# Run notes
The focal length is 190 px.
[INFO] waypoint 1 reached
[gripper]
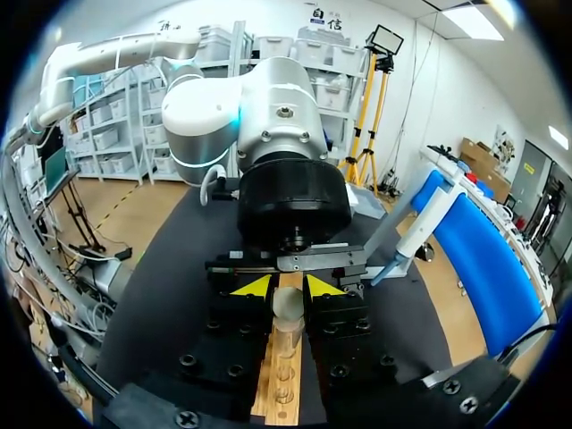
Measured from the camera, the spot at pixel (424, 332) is 0.25 meters away.
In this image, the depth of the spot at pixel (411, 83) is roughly 1.62 meters.
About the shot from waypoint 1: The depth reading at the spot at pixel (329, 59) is 1.31 meters.
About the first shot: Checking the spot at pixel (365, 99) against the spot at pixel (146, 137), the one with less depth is the spot at pixel (365, 99).
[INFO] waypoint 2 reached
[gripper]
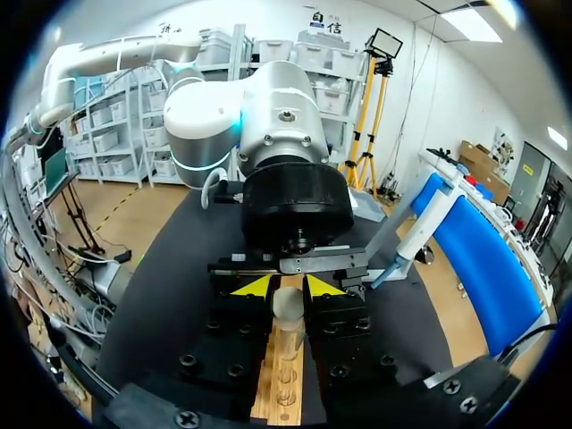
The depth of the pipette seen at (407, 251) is 0.21 meters.
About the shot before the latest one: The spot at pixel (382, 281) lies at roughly 0.37 meters from the camera.
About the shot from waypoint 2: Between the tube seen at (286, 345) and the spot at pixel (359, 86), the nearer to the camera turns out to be the tube seen at (286, 345).
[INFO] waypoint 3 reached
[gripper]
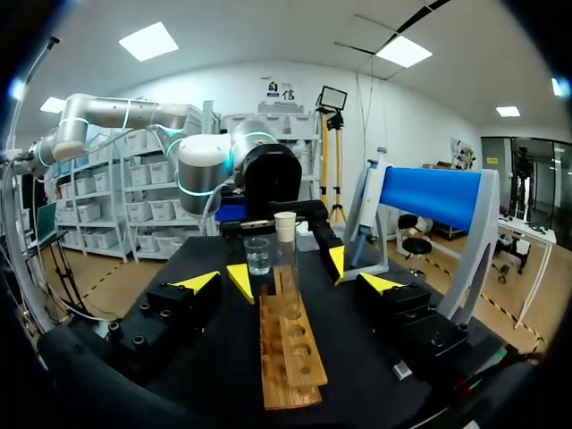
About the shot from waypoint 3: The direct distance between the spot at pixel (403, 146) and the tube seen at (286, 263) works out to 3.23 meters.
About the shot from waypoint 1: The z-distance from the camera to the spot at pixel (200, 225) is 0.46 meters.
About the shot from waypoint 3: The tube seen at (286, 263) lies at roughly 0.19 meters from the camera.
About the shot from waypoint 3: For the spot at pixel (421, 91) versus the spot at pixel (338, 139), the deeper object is the spot at pixel (421, 91).
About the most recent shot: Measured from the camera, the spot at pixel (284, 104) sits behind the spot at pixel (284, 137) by 0.42 meters.
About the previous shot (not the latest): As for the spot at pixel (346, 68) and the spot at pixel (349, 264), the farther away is the spot at pixel (346, 68).
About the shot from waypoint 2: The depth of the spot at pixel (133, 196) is 1.79 meters.
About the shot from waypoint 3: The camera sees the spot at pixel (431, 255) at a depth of 1.92 meters.
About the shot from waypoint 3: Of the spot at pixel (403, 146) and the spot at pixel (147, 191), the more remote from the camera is the spot at pixel (403, 146).
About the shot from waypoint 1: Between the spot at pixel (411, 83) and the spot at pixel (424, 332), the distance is 2.63 meters.
